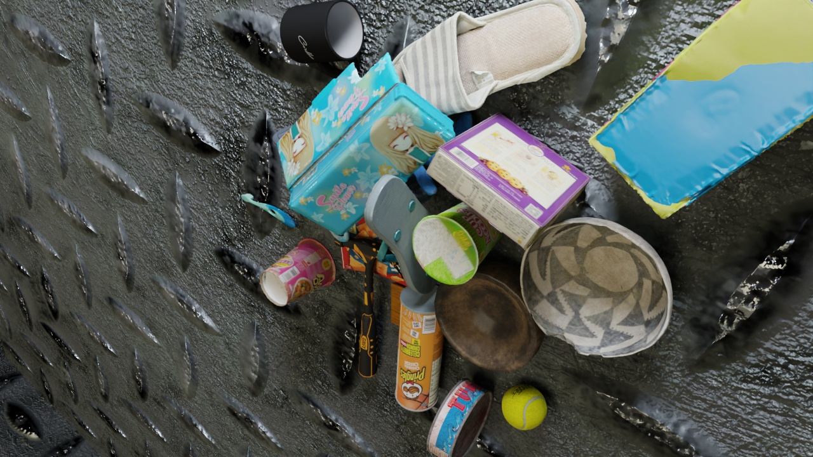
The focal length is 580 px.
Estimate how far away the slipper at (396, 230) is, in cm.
79.7
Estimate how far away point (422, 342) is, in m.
0.911
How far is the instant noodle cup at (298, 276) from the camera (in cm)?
104.2
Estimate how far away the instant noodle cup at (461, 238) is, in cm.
78.0
